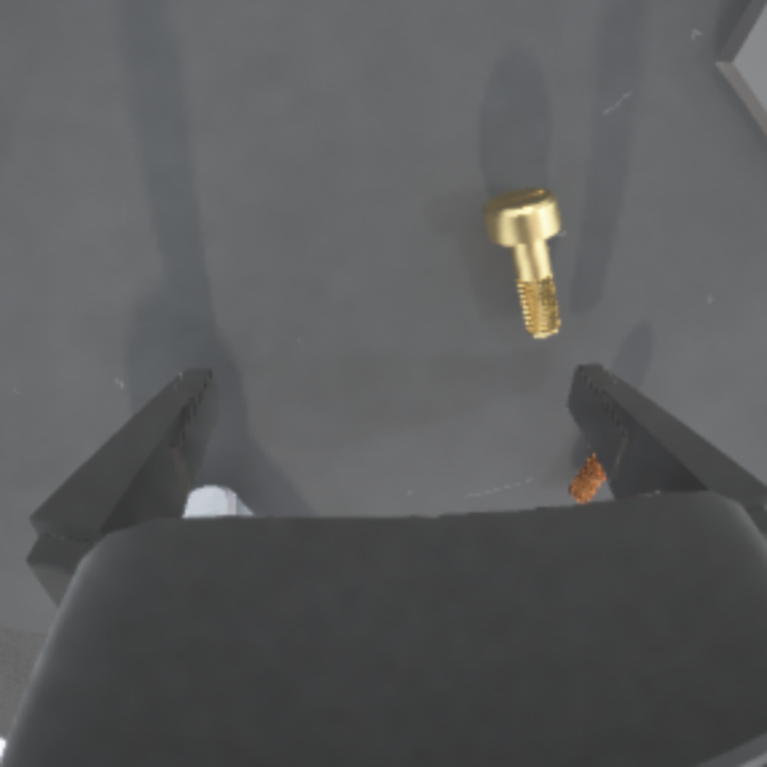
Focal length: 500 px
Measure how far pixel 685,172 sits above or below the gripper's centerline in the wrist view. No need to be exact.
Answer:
52 mm up
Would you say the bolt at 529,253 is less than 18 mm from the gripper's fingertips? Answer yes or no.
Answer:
no
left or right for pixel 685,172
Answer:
right
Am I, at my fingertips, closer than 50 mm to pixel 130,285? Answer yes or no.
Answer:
no
